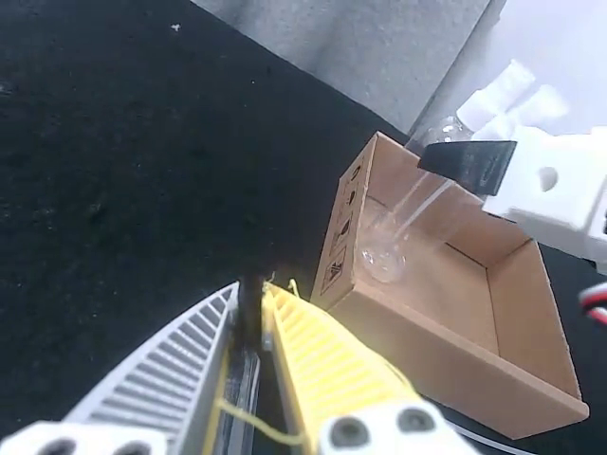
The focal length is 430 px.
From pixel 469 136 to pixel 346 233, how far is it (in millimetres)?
97

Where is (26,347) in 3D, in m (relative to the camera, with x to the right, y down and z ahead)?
(-0.111, 0.052, 0.178)

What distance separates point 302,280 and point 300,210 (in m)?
0.06

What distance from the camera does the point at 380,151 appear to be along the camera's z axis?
1.089 ft

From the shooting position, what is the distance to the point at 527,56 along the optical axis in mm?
551

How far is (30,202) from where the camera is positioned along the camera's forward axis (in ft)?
0.73

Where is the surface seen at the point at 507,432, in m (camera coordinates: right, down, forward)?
(0.130, 0.128, 0.263)

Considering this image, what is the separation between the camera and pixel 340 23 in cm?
54.5

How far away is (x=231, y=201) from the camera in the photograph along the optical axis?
28.8cm

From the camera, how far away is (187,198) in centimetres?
27.1

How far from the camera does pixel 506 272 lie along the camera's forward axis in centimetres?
35.6

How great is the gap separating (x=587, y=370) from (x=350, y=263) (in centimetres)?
25.6

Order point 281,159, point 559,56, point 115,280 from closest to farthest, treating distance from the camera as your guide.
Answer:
point 115,280
point 281,159
point 559,56

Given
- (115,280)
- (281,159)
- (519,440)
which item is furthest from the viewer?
(281,159)

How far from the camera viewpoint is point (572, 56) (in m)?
0.53

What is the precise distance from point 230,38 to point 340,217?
25.0 centimetres

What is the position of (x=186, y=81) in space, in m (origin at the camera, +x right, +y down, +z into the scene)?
(-0.088, -0.116, 0.354)

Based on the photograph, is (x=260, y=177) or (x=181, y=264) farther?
(x=260, y=177)

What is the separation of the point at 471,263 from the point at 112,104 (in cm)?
30.8

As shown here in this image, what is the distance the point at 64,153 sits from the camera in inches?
9.87

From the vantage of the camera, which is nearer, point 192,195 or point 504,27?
point 192,195

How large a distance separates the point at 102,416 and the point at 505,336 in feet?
1.02

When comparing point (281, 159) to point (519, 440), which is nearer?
point (519, 440)
